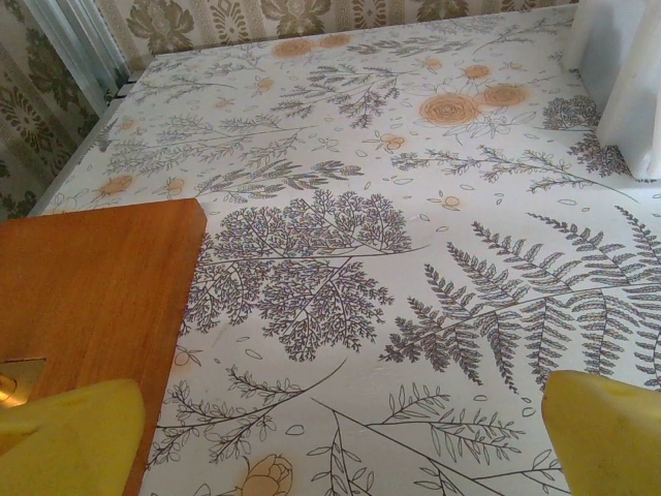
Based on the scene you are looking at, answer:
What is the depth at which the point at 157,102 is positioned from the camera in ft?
1.132

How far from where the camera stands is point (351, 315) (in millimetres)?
184

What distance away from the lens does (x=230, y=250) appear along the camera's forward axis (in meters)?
0.220

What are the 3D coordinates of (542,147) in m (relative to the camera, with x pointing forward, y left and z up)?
(0.241, -0.126, 0.061)

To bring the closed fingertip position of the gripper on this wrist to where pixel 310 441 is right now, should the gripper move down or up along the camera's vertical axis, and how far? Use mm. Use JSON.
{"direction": "down", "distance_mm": 38}

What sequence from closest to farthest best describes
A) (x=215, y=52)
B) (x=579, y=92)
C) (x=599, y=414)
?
(x=599, y=414)
(x=579, y=92)
(x=215, y=52)

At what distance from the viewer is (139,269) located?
197 mm

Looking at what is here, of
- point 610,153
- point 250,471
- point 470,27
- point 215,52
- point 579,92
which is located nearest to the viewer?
point 250,471

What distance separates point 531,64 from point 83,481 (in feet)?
1.163

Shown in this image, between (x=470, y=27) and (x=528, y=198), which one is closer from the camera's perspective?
(x=528, y=198)

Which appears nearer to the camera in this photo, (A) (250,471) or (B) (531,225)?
(A) (250,471)

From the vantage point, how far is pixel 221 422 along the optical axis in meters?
0.160

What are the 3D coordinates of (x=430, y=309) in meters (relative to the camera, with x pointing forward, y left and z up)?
(0.180, -0.043, -0.027)

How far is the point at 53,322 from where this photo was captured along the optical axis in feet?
0.597

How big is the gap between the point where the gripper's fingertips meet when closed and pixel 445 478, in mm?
72

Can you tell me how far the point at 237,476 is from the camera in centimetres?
14.6

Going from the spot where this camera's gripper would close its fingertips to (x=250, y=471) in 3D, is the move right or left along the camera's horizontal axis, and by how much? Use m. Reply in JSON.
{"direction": "left", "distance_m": 0.032}

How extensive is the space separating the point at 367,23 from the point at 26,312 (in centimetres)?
37.6

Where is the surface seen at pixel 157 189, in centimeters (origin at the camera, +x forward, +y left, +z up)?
(26.5, 11.7, 3.9)

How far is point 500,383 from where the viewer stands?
0.155 m

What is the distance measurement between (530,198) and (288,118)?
178 millimetres

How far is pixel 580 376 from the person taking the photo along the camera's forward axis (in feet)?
0.276

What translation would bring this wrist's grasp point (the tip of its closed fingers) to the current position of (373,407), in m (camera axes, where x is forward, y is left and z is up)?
(0.062, -0.013, -0.027)

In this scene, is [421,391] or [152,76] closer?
[421,391]

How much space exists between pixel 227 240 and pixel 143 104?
0.661 ft

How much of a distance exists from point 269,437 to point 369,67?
0.292 m

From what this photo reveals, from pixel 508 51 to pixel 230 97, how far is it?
0.753 ft
